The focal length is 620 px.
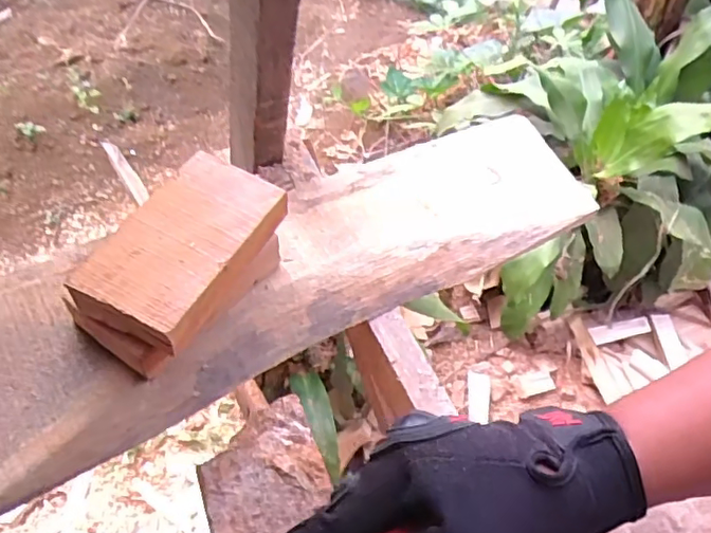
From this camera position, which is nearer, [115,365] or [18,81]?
[115,365]

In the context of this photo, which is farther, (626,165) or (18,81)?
(18,81)

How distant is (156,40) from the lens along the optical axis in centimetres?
259.9

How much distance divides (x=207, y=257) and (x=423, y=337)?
0.92 m

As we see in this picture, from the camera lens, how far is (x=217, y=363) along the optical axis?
52.0cm

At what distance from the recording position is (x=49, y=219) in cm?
215.8

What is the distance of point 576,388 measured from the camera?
1.28 metres

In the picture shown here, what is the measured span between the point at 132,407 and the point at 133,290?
0.10 meters

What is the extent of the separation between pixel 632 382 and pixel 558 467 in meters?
1.08

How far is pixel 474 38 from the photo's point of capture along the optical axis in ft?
8.78

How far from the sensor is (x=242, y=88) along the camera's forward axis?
619 millimetres

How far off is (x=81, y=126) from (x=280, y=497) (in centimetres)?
221.2

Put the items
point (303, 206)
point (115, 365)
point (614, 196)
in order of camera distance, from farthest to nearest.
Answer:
point (614, 196) > point (303, 206) > point (115, 365)

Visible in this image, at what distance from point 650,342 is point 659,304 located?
12.9 cm

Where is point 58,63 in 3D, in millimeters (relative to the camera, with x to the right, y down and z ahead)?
(-1163, -794, 2440)

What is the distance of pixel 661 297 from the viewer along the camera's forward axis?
4.636ft

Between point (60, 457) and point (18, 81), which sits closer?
point (60, 457)

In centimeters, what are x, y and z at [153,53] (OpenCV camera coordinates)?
(-82.2, -87.0, 254.0)

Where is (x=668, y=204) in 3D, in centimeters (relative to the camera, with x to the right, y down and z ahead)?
(52.2, -10.3, 103.9)

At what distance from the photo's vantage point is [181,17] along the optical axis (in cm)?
267.3

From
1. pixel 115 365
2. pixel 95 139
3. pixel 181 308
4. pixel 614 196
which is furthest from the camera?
pixel 95 139

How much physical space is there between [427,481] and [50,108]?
243.4 centimetres

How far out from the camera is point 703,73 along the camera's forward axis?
1109 millimetres
